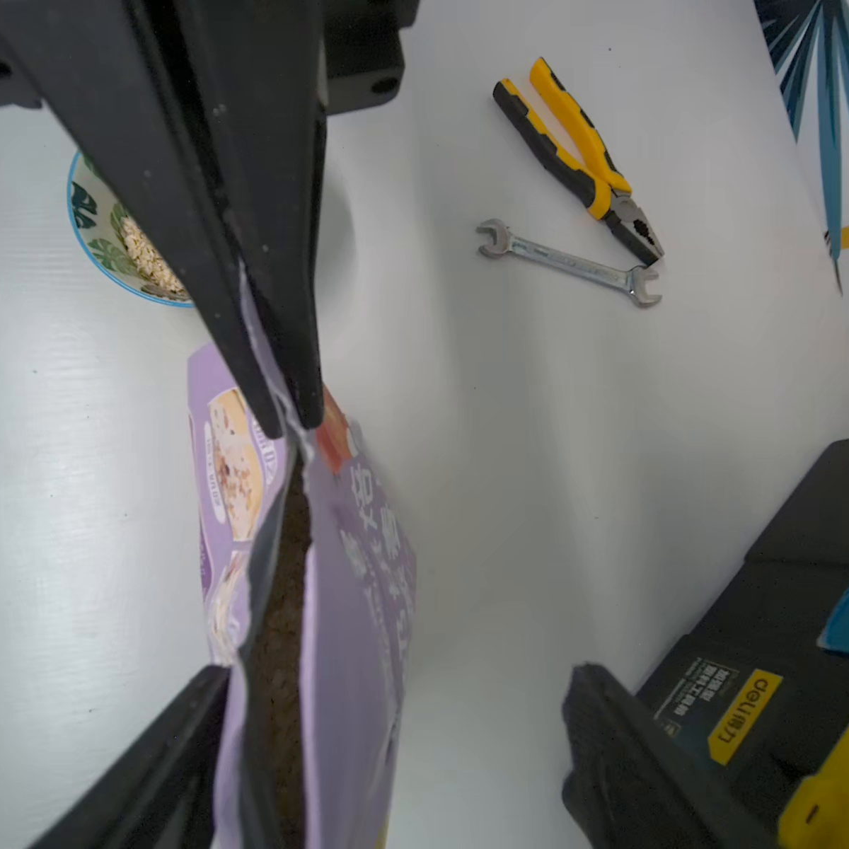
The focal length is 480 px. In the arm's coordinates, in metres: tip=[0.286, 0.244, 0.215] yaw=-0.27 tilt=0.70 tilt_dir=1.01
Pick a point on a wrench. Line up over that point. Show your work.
Wrench: pixel (566, 260)
Spot straight below the gripper: (402, 688)
Gap right in the image: about 0.172 m
Gap up in the image: about 0.214 m
Image right, in the arm's axes = (cos(yaw), sin(yaw)) = (cos(-0.27), sin(-0.27)) = (0.964, -0.267)
Image up, in the arm's axes = (-sin(yaw), cos(yaw)) = (0.267, 0.964)
Move = gap right * image right + gap up * image up = 0.172 * (0.964, -0.267) + 0.214 * (0.267, 0.964) = (0.223, 0.160) m
New position = tip + move = (0.286, 0.244) + (0.223, 0.160) = (0.509, 0.404) m
Length of the move = sqrt(0.223^2 + 0.160^2) = 0.274 m
Already lined up (within 0.02 m)? 0.274 >= 0.02, so no
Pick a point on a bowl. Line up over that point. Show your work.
Bowl: pixel (94, 222)
Spot straight below the gripper: (402, 688)
Gap right in the image: about -0.132 m
Gap up in the image: about 0.177 m
Image right, in the arm's axes = (cos(yaw), sin(yaw)) = (cos(-0.27), sin(-0.27)) = (0.964, -0.267)
Image up, in the arm's axes = (-sin(yaw), cos(yaw)) = (0.267, 0.964)
Move = gap right * image right + gap up * image up = -0.132 * (0.964, -0.267) + 0.177 * (0.267, 0.964) = (-0.080, 0.206) m
New position = tip + move = (0.286, 0.244) + (-0.080, 0.206) = (0.206, 0.450) m
Length of the move = sqrt((-0.080)^2 + 0.206^2) = 0.221 m
Already lined up (within 0.02 m)? 0.221 >= 0.02, so no
